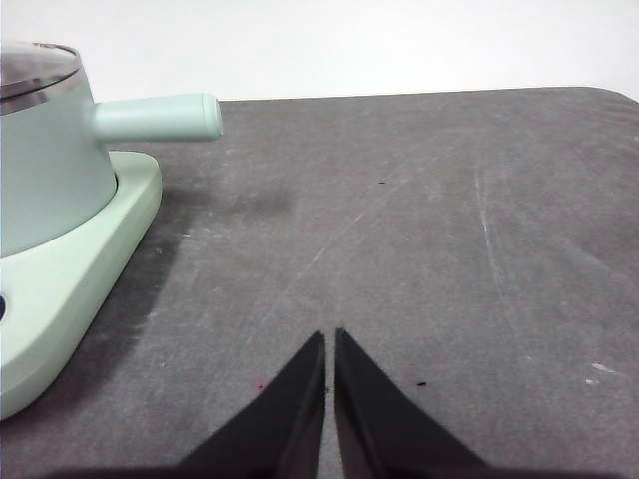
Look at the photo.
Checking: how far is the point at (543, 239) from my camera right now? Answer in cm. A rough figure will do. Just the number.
36
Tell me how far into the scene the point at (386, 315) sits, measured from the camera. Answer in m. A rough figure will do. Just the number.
0.30
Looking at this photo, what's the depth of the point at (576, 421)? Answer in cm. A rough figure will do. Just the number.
23
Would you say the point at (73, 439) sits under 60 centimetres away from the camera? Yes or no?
yes
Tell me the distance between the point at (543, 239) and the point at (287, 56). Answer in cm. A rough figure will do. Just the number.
46
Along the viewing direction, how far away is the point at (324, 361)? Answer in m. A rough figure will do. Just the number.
0.12
